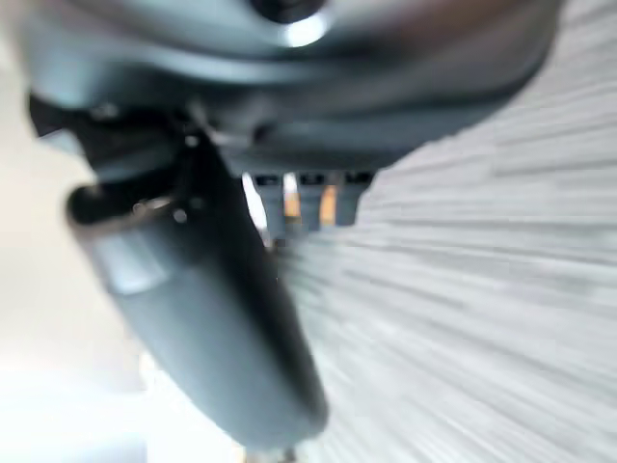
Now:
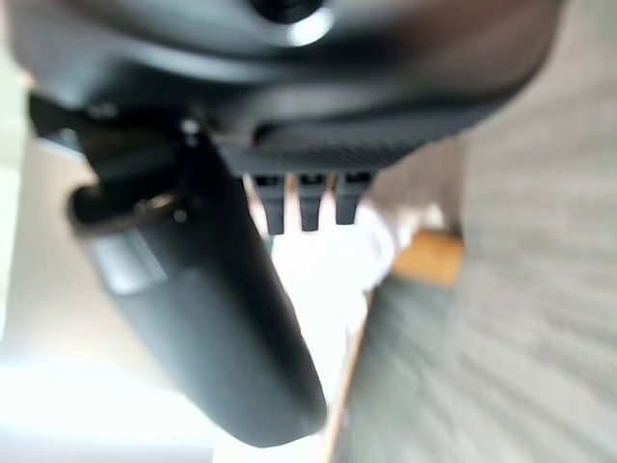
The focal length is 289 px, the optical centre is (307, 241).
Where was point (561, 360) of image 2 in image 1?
[402, 247]
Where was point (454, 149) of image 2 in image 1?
hidden
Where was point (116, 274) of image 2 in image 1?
on the gripper
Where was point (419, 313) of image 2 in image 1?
[320, 251]
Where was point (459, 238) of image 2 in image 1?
hidden
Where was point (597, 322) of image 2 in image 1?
[417, 214]
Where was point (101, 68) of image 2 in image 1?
on the gripper
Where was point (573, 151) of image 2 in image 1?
hidden
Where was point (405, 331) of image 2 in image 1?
[312, 270]
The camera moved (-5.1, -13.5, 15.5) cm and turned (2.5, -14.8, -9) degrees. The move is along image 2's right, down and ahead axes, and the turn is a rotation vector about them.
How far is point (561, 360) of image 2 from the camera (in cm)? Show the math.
Same point in image 1: (402, 247)
Lens distortion: small
Corrected for the turn = (402, 247) rotated by (-2.5, 14.8, 9) degrees = (491, 285)
Disparity in y = 285 - 360 = -75 px
Pixels from centre = 285 - 241 = 44 px
Depth = (focal length * move down - pixels from centre * move ahead) / disparity = (289 * (-13.5) - 44 * 15.5) / (-75) = (-3901.5 - 682) / (-75) = -4583.5 / (-75) = 61.1 cm
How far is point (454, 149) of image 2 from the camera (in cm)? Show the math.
Same point in image 1: hidden, so can't triangulate
Depth by eye ≈ 111.2 cm
